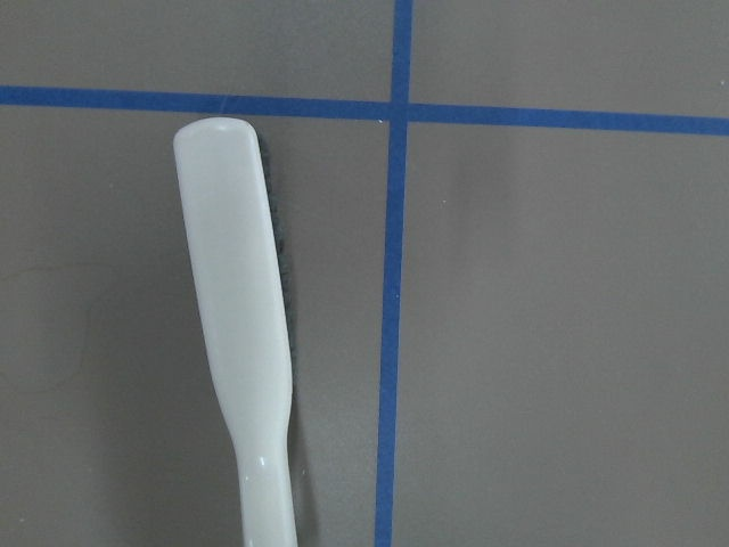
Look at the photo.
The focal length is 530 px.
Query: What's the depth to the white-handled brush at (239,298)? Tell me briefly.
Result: About 27.6 centimetres from the camera.
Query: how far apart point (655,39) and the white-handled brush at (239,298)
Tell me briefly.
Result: Straight line: 27.5 centimetres.
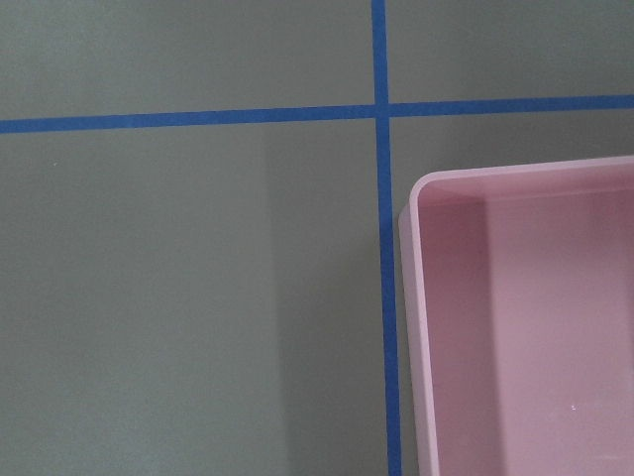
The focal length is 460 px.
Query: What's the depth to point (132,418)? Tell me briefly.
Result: About 34.4 centimetres from the camera.
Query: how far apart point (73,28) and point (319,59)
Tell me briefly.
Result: Straight line: 18.7 centimetres.
